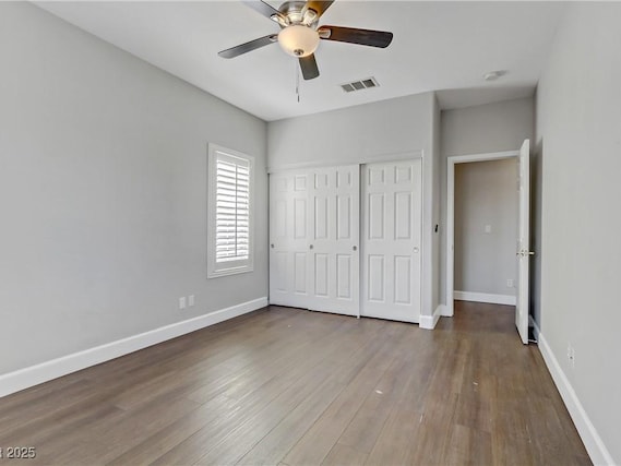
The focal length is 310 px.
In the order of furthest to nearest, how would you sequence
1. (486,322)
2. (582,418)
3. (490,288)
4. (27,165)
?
(490,288) > (486,322) > (27,165) > (582,418)

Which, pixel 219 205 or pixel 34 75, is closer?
pixel 34 75

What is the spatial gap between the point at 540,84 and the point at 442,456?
3706 mm

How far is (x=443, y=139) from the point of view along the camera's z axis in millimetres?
4419

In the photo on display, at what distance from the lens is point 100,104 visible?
292cm

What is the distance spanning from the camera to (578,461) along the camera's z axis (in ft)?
5.20

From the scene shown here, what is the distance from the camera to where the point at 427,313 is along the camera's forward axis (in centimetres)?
382

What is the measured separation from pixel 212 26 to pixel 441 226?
11.7ft

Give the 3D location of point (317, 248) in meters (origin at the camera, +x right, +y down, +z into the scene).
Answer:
(0.11, 0.23, 4.70)

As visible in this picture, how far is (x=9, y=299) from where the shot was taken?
239 centimetres

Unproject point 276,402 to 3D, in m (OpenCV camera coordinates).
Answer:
(-0.23, 1.19, 2.22)

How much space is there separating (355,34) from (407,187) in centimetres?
226

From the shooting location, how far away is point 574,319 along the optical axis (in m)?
2.00

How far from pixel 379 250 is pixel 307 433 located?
2.76 metres

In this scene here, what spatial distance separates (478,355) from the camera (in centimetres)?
297

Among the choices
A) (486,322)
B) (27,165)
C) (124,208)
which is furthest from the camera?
(486,322)

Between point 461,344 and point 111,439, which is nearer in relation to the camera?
point 111,439

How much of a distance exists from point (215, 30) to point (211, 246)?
237 centimetres

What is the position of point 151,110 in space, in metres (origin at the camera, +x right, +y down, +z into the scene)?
(-1.66, -1.28, 3.35)

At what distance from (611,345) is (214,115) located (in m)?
4.29

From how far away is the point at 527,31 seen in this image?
2.59 m

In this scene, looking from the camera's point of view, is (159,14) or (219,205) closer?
(159,14)

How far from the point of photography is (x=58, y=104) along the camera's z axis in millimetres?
2659
